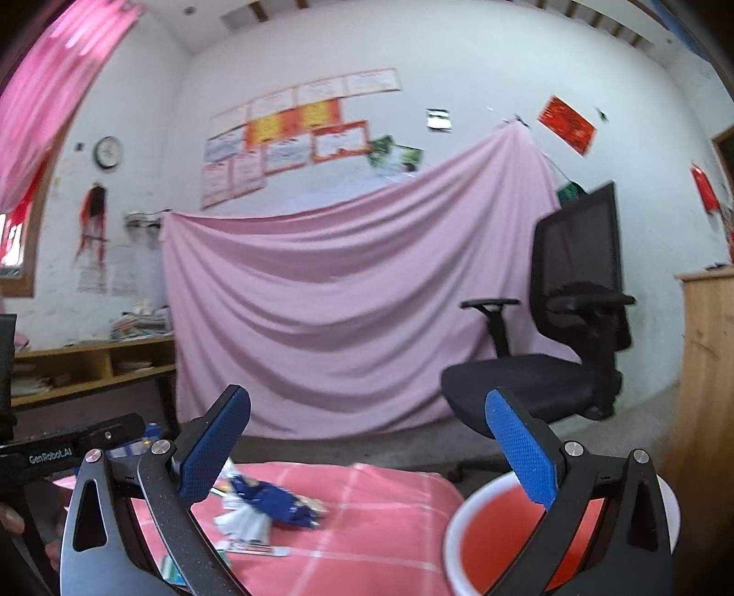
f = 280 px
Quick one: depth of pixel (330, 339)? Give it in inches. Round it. 43 inches or so.
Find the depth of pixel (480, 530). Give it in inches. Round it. Pixel (480, 530) sits about 9 inches away.
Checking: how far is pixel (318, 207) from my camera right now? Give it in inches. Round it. Pixel (318, 207) sits about 45 inches away.
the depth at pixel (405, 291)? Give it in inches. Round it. It's roughly 42 inches from the lens.
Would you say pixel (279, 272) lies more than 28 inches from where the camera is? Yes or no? yes
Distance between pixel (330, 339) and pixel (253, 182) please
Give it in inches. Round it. About 34 inches, straight-line.
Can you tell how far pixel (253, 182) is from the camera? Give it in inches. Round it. Maybe 49 inches.
